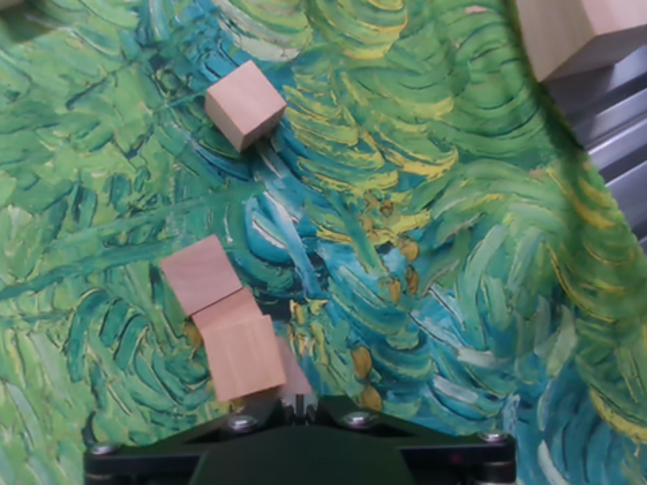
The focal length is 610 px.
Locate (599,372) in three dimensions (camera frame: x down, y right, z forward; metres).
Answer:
(0.075, 0.158, 0.355)

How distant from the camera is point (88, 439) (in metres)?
0.296

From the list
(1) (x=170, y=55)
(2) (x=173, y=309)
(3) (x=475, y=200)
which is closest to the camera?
(2) (x=173, y=309)

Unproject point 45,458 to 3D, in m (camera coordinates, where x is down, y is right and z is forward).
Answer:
(0.103, -0.133, 0.291)

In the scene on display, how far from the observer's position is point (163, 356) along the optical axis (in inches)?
12.15

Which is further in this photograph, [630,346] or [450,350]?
[630,346]

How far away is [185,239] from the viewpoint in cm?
32.0

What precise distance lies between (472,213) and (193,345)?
0.173 m

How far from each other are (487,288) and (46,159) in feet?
0.812

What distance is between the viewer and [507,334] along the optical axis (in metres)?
0.345

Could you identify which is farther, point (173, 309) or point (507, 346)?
point (507, 346)

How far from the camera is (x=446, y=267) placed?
0.346 m

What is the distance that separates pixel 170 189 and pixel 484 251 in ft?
0.589

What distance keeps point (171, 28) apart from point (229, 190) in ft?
0.316

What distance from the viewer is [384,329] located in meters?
0.332

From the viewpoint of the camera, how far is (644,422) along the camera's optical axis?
356 mm

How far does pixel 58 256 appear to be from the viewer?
0.305 meters

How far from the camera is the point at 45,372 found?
0.972 ft

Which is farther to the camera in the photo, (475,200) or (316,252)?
(475,200)

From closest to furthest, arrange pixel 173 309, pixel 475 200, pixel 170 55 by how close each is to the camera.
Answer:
pixel 173 309
pixel 170 55
pixel 475 200

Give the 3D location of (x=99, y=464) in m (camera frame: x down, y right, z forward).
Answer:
(0.043, -0.044, 0.118)

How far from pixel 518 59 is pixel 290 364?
0.736 feet

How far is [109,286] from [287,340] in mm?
95
